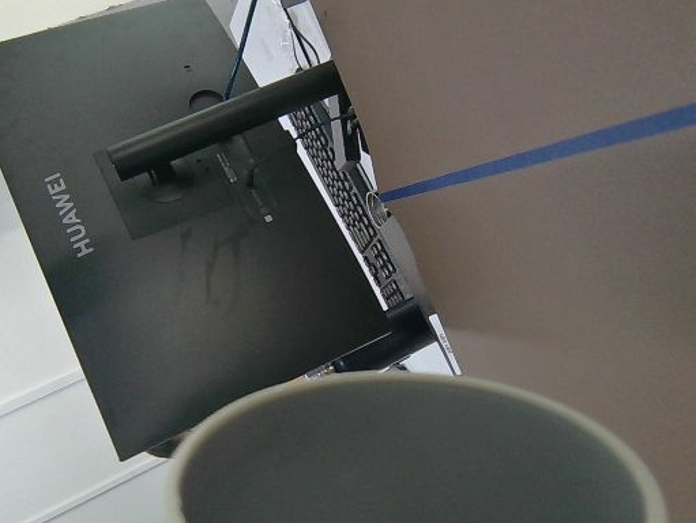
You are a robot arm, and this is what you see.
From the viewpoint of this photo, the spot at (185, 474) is 11.6 cm away.
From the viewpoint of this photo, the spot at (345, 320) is 70.1 cm away.
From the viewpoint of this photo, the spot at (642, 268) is 36.4 cm away.
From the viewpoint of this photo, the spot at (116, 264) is 66.8 cm away.
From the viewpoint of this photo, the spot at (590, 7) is 32.2 cm away.
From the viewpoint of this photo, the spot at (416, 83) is 50.4 cm away.
